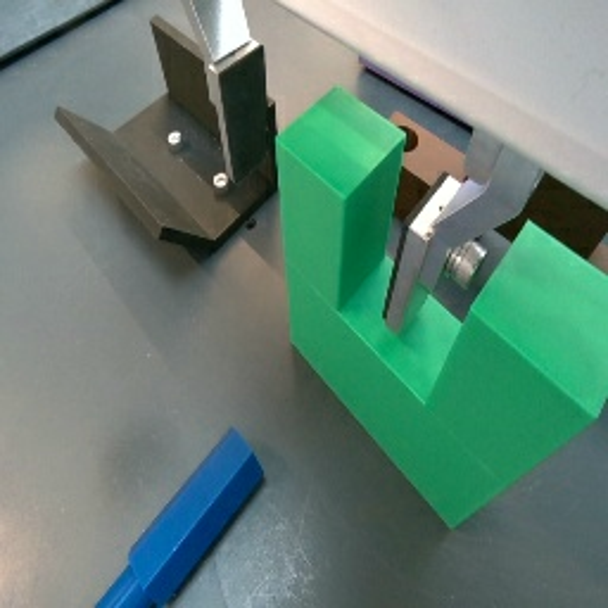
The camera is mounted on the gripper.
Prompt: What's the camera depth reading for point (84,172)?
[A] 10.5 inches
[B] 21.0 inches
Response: [A]

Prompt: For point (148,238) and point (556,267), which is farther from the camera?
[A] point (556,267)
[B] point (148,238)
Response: [B]

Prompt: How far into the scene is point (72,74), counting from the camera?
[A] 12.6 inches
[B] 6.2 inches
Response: [A]

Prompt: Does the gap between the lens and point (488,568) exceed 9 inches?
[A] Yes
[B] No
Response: [B]

